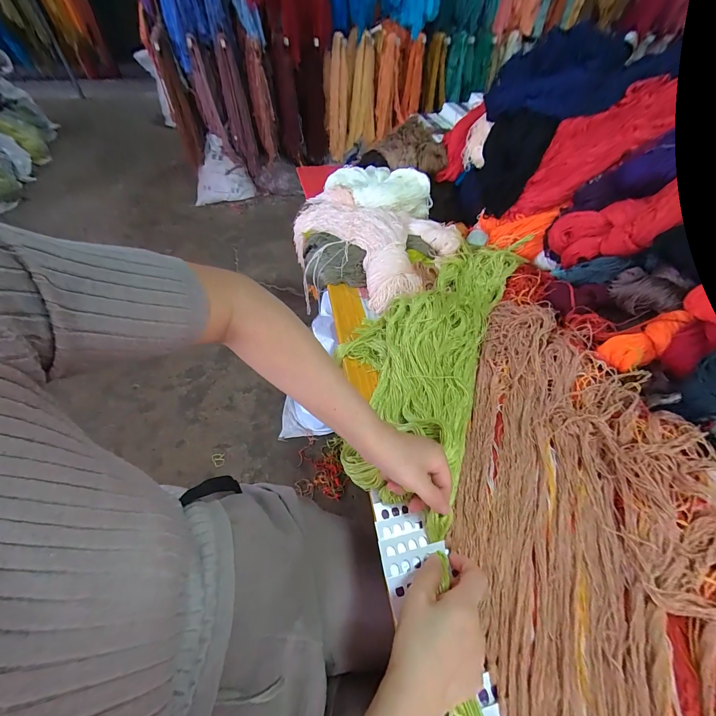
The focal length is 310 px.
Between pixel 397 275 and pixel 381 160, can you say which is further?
pixel 381 160

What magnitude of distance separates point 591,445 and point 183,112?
2.788 meters

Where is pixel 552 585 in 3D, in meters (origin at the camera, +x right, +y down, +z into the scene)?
(0.205, 0.240, 0.328)

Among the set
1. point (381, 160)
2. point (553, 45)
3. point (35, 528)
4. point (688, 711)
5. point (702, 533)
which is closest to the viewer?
point (35, 528)

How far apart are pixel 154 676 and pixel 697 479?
520mm

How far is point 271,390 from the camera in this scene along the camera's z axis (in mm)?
1201

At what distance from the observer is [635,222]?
44.3 centimetres

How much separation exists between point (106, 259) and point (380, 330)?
408 mm

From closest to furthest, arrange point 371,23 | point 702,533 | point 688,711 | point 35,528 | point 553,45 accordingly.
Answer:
1. point 35,528
2. point 688,711
3. point 702,533
4. point 553,45
5. point 371,23

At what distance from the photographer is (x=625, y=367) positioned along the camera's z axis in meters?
0.410

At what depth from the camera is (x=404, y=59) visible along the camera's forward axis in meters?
2.050

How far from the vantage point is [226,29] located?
153.4 centimetres

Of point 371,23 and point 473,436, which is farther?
point 371,23

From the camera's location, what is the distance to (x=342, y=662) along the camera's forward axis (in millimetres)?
404

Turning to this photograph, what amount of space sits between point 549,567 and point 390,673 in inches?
8.00

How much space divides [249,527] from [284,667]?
0.143 metres

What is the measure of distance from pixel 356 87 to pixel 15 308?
2823 mm

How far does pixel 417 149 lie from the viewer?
83.6 centimetres

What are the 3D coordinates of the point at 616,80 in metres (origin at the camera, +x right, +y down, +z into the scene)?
(0.429, -0.461, 0.516)

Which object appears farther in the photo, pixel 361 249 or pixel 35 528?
pixel 361 249

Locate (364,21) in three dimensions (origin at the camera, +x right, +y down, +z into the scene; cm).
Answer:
(4.1, -216.1, 199.9)

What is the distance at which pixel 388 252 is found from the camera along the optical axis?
635mm

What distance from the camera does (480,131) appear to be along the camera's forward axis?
0.698 meters
